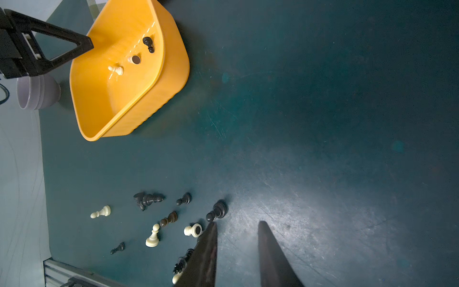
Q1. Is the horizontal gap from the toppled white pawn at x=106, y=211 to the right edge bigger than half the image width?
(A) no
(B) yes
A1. B

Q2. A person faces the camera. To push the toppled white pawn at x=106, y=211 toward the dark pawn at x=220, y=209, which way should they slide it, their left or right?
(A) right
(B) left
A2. B

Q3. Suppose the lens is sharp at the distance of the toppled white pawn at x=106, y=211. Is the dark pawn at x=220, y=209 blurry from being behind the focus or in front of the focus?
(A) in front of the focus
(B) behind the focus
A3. A

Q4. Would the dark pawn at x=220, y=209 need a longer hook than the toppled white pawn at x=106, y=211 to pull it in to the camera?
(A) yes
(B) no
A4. B

